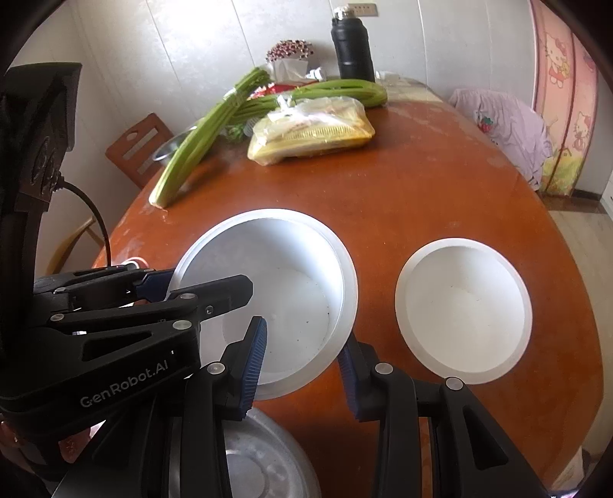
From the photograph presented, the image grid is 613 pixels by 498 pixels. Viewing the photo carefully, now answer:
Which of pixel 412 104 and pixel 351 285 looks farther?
pixel 412 104

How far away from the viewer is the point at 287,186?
33.0 centimetres

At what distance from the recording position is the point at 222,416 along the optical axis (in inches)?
2.47

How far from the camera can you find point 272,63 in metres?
0.439

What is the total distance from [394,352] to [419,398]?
11.4 cm

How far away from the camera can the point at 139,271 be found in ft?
0.400

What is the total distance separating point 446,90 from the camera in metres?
0.748

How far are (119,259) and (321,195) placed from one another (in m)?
0.375

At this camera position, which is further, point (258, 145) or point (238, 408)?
point (258, 145)

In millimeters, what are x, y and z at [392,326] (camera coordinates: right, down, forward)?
(75, 54, 182)

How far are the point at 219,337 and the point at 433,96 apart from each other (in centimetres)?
79.9

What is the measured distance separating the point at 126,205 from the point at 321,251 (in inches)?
55.21

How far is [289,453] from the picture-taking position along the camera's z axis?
0.104m

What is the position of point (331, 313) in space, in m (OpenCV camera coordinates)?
(0.017, 0.030, 0.136)

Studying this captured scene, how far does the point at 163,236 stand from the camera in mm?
339

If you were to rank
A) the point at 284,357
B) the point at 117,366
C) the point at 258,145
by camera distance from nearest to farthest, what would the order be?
the point at 117,366
the point at 284,357
the point at 258,145

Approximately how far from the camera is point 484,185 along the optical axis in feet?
0.826

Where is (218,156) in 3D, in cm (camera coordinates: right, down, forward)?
(-18.7, -23.6, 47.0)

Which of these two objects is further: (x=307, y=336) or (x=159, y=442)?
(x=307, y=336)

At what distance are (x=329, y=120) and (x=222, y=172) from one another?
22.1 centimetres

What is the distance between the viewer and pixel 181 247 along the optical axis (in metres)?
0.307

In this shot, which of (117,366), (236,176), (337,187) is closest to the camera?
(117,366)

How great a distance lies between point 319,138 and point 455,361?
1.112ft
